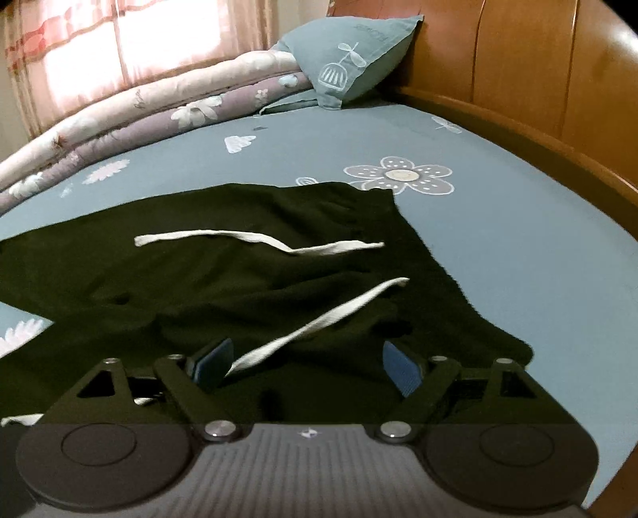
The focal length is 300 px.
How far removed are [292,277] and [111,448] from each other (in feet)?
0.628

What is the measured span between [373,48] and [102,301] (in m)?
0.870

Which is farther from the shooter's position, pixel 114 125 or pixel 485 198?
pixel 114 125

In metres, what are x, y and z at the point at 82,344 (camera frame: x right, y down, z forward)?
(-0.203, 0.064, 0.203)

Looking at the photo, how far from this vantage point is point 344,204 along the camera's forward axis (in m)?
0.314

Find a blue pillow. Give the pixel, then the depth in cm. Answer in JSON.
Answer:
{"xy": [355, 60], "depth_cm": 67.7}

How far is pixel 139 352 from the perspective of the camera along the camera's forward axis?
0.653 ft

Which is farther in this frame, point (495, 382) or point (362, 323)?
point (362, 323)

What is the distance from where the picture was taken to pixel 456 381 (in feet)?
0.254

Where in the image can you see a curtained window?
(120, 40)

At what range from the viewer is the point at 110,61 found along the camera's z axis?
55.72 inches

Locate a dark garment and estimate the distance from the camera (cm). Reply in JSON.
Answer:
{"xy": [223, 279], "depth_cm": 25.1}

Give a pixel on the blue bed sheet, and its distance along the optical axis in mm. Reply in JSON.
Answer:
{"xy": [499, 223], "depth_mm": 294}

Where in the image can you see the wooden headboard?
(538, 80)

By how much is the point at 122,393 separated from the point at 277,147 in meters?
0.545

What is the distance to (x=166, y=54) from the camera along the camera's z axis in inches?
62.34

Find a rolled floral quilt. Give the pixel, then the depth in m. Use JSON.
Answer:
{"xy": [160, 104], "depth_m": 0.739}

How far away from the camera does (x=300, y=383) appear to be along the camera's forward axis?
17.8 cm

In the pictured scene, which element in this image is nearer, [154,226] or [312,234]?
[312,234]

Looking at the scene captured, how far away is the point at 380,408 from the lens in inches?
6.29

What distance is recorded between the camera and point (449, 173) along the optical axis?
15.70 inches

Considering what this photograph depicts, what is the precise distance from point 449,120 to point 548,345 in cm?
65.7

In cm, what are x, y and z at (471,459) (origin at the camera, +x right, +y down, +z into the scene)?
(3.2, 3.7, 4.4)
